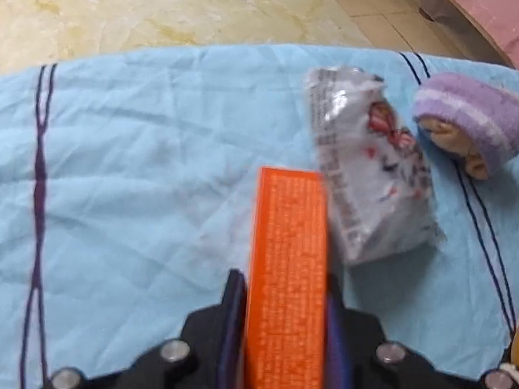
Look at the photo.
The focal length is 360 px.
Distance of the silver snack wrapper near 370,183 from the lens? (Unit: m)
0.115 meters.
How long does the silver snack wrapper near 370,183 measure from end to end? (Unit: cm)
around 6.9 centimeters
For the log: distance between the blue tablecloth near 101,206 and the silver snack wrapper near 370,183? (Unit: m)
Somewhere around 0.100 meters.
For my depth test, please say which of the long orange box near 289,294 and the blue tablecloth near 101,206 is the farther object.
The blue tablecloth.
